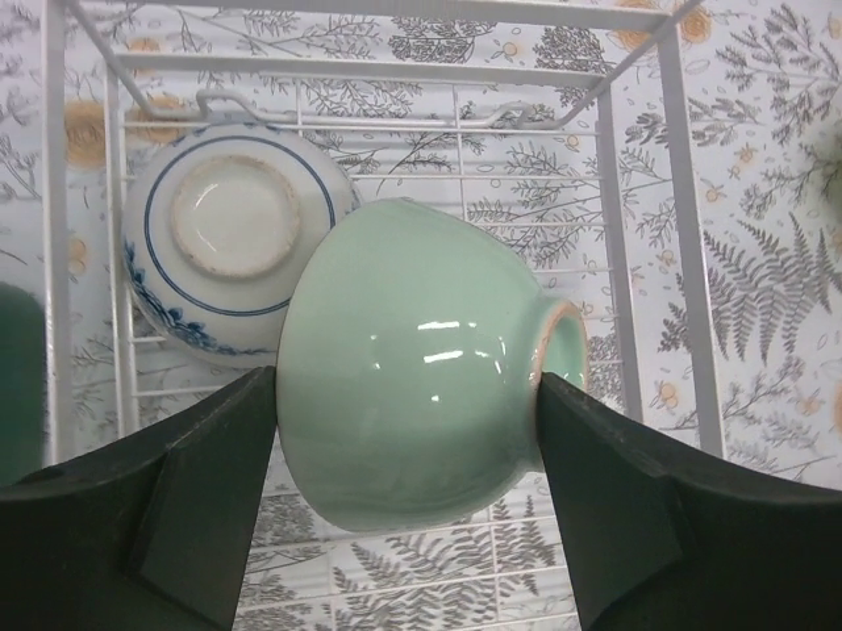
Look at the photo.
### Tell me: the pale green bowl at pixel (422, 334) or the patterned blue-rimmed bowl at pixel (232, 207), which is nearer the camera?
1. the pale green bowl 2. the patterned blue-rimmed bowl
1

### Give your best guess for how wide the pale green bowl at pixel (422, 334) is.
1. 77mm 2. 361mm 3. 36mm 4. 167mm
1

